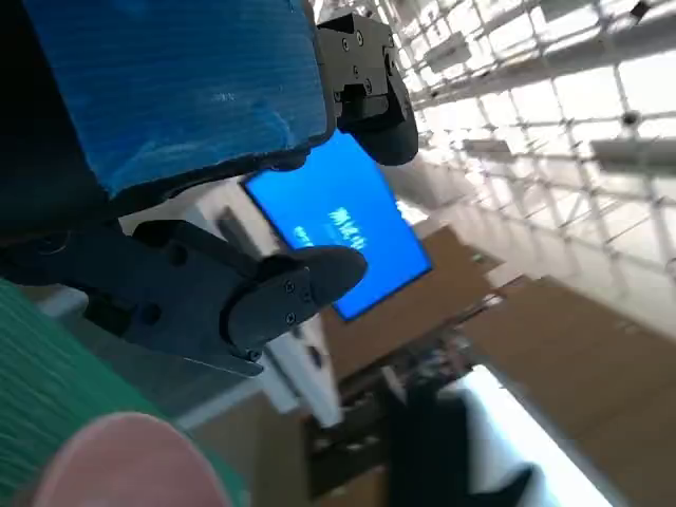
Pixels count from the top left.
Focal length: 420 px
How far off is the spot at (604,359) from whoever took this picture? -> 101.0 inches.
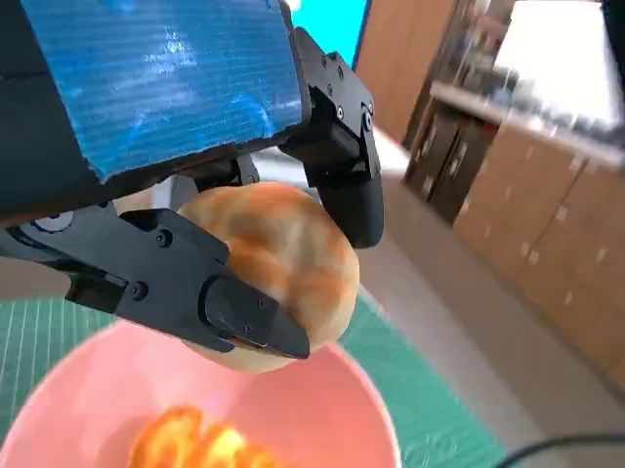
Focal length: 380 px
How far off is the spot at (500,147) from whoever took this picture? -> 88.1 inches.
